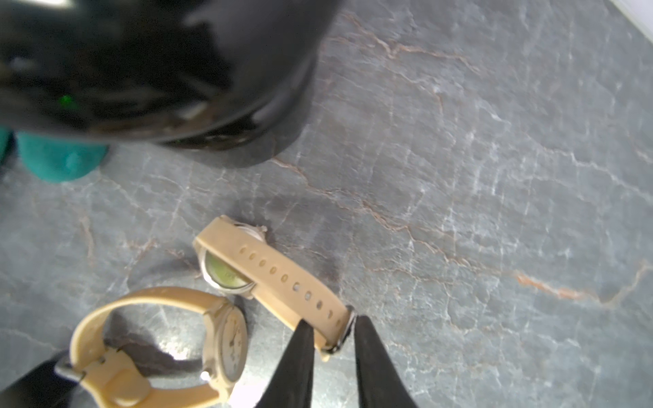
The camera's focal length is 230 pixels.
Q1. How big is the sideways gap from the hand to the cream watch at (100, 366), and which way?
1) 0.11 metres to the left
2) 0.11 metres to the right
A1. 1) 0.11 metres to the left

